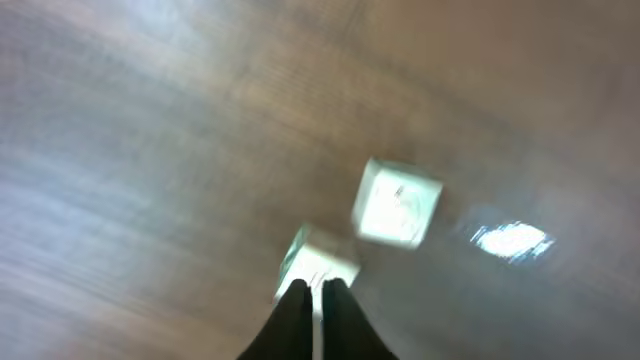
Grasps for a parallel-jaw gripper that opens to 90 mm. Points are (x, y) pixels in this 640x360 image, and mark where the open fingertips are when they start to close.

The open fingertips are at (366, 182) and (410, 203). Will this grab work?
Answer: No

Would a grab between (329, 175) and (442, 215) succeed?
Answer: Yes

